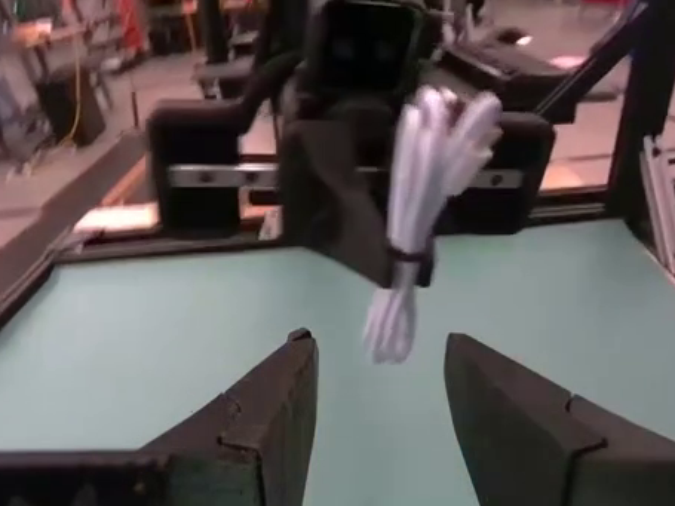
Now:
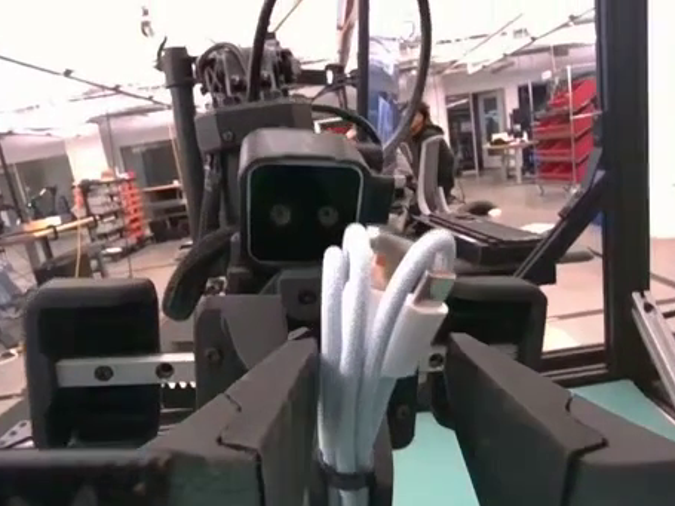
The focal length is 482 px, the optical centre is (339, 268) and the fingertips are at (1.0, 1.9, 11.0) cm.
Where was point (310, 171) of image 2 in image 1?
[373, 9]
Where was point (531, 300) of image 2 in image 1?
[543, 138]
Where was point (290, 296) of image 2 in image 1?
[353, 122]
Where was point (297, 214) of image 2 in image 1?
[358, 48]
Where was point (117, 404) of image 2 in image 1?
[212, 201]
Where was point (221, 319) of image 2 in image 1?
[302, 141]
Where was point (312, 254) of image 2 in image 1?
[365, 84]
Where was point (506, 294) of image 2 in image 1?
[522, 131]
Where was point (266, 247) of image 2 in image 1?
[329, 76]
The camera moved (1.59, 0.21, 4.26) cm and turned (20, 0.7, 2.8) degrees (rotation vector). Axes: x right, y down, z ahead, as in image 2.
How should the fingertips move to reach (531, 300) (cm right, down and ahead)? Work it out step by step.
In image 1: (543, 138)
Lens distortion: small
Without the rotation = (543, 138) rotated by (-20, -0.7, -2.8) degrees = (527, 300)
Disparity in x = 527 - 531 = -4 px, too small to triangulate
Depth ~ 17.9 cm
Right of the camera = (x - centre x) * depth / focal length = (531 - 339) * 17.9 / 482 = 7.1 cm
Down from the camera = (y - centre y) * depth / focal length = (300 - 268) * 17.9 / 482 = 1.2 cm
Offset = (right, down, depth) - fingertips = (7.1, 1.2, 17.9) - (1.0, 1.9, 11.0) = (6.1, -0.7, 6.9) cm
Between the fingers? no
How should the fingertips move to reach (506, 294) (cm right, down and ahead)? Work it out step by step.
In image 1: (522, 131)
Lens distortion: small
Without the rotation = (522, 131) rotated by (-20, -0.7, -2.8) degrees = (506, 295)
Disparity in y = 295 - 294 = 1 px, too small to triangulate
Depth ~ 17.7 cm
Right of the camera = (x - centre x) * depth / focal length = (506 - 339) * 17.7 / 482 = 6.1 cm
Down from the camera = (y - centre y) * depth / focal length = (294 - 268) * 17.7 / 482 = 1.0 cm
Offset = (right, down, depth) - fingertips = (6.1, 1.0, 17.7) - (1.0, 1.9, 11.0) = (5.1, -0.9, 6.7) cm
Between the fingers? no
